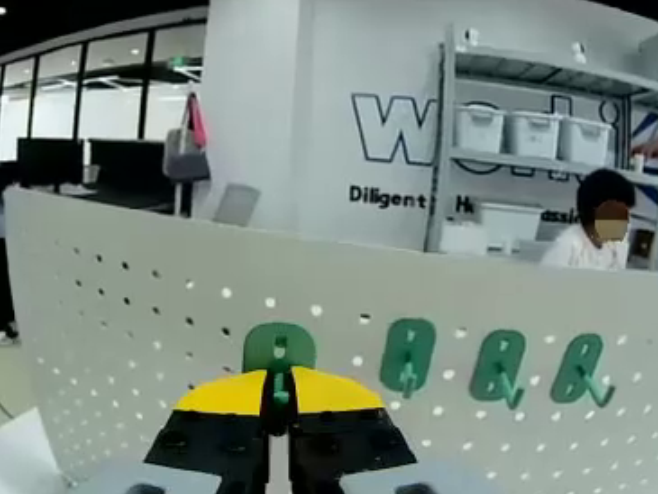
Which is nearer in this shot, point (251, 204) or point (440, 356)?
point (440, 356)

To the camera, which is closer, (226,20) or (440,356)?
(440,356)

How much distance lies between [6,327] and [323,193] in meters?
2.34

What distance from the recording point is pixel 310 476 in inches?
2.53

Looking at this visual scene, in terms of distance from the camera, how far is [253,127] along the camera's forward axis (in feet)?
7.88

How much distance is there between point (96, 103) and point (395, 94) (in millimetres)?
3207

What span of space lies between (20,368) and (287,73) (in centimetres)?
242.5

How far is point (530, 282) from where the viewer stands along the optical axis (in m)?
0.17

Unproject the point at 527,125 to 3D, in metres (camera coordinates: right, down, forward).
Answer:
(1.080, -0.602, 1.768)

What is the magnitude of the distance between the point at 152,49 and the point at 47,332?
12.611ft

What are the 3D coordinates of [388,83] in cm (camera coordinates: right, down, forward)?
(42.9, -109.3, 240.9)

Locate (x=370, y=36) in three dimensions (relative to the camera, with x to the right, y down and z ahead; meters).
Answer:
(0.326, -1.442, 2.358)

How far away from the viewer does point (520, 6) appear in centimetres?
210.3

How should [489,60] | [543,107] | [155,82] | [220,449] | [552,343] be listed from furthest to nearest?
[155,82] > [543,107] > [489,60] > [552,343] > [220,449]

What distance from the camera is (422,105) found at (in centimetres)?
239.5

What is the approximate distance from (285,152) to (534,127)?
153.8 centimetres

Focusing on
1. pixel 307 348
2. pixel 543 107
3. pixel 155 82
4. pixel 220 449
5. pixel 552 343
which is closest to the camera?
pixel 220 449

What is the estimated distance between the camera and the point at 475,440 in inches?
7.79

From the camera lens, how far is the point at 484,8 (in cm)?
216.2

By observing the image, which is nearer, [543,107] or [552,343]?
[552,343]

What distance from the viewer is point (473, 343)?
186 millimetres

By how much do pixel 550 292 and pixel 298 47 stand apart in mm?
2492

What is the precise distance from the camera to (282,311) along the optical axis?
20.4 centimetres
